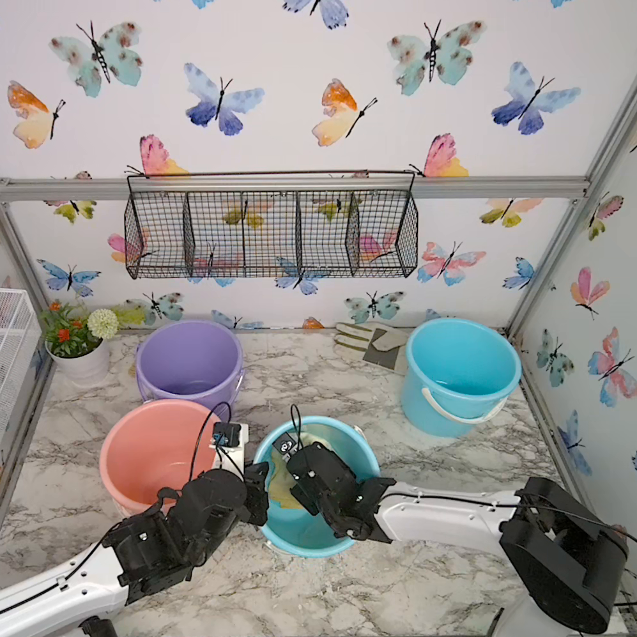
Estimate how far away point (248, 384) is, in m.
1.137
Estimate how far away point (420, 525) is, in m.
0.579
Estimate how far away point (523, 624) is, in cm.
57.3
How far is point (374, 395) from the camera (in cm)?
111.0
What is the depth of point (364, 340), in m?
1.203
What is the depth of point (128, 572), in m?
0.517
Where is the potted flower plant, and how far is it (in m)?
(75, 342), 1.020 m
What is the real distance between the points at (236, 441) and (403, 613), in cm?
45.4
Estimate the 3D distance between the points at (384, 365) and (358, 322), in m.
0.155
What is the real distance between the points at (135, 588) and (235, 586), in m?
0.376
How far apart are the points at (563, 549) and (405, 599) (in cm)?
39.6
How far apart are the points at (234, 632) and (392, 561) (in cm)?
30.4
